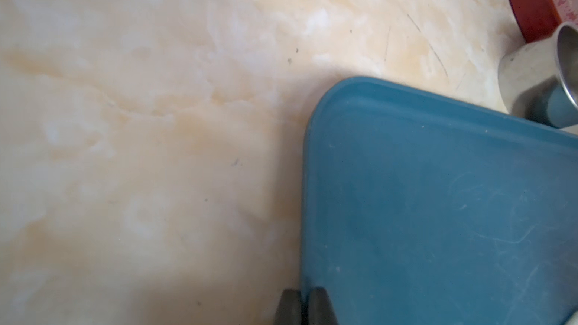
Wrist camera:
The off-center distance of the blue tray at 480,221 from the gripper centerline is ten centimetres to the right.
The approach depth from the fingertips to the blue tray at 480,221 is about five centimetres.
